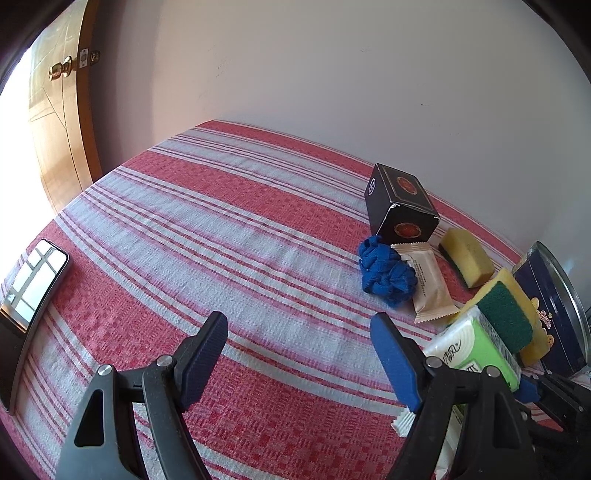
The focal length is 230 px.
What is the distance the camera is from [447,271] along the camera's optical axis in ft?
0.666

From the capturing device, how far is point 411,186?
0.677 ft

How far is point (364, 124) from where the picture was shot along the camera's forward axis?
1.062 ft

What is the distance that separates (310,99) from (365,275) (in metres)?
0.320

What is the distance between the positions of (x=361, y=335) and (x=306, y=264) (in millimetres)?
67

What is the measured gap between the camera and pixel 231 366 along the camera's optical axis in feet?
0.365

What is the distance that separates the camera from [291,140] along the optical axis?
352mm

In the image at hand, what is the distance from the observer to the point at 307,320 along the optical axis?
141mm

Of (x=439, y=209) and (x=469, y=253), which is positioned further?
(x=439, y=209)

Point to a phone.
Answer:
(30, 292)

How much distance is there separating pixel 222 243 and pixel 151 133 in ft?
1.716

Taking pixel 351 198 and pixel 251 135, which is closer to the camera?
pixel 351 198

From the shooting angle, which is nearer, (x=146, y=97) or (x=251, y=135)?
(x=251, y=135)

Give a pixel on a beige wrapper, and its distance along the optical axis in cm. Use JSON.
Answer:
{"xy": [429, 284], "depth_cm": 15.9}

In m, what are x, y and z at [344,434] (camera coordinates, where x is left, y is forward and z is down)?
(-0.026, 0.094, 0.099)

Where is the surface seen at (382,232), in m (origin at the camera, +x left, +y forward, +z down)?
(-0.077, 0.196, -0.020)

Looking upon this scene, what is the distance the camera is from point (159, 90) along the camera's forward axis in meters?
0.351

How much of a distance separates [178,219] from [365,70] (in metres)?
0.341

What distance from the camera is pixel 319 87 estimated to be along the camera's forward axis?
30.0 cm
